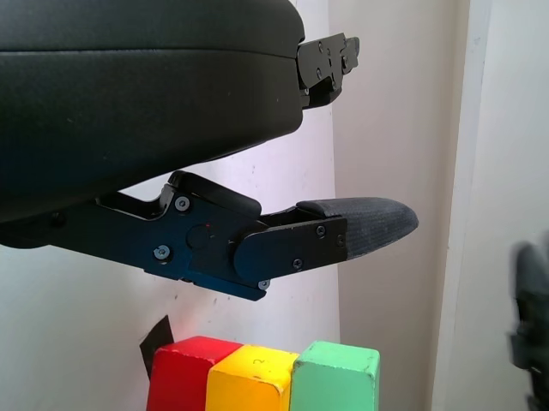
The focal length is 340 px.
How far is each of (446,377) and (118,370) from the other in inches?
25.09

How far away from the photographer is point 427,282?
1.943 ft

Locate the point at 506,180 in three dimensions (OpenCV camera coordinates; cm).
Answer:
(34.6, -3.3, 49.6)

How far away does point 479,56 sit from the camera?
442mm

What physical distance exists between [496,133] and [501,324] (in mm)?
329

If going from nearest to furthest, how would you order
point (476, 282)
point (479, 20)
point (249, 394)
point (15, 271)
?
point (15, 271)
point (249, 394)
point (479, 20)
point (476, 282)

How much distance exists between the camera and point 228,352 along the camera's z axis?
214 millimetres

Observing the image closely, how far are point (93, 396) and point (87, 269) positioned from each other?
0.07 meters

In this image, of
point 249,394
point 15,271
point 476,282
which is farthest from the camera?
point 476,282

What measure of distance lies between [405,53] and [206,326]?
1.528ft

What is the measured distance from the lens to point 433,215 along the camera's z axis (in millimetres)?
552

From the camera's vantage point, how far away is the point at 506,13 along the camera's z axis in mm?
439

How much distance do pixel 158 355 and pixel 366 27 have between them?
0.51 meters

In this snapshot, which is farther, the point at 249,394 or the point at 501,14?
the point at 501,14

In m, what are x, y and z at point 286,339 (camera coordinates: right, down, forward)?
(0.016, 0.177, 0.432)

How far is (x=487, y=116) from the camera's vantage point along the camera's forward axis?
1.572 ft

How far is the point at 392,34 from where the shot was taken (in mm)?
495

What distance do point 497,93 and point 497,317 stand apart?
1.211 ft

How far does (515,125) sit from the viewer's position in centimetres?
47.1

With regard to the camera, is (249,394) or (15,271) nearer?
(15,271)

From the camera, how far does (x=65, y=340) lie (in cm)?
15.6

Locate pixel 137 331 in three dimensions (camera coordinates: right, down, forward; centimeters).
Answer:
(-8.1, 7.7, 19.8)

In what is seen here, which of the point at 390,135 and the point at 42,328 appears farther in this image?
the point at 390,135
